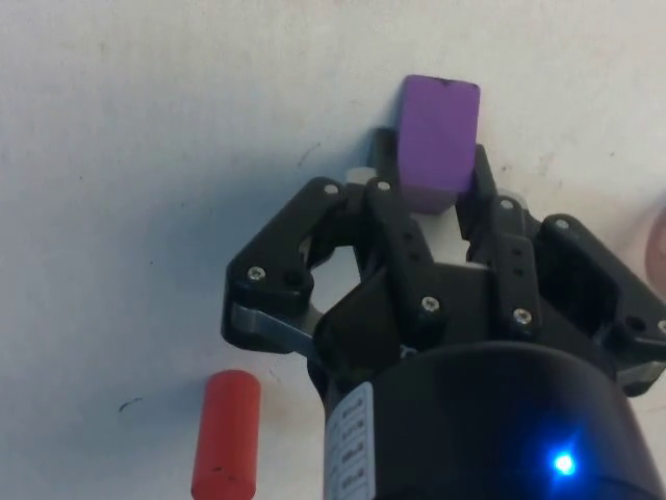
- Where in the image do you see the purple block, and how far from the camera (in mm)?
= (438, 144), 239 mm
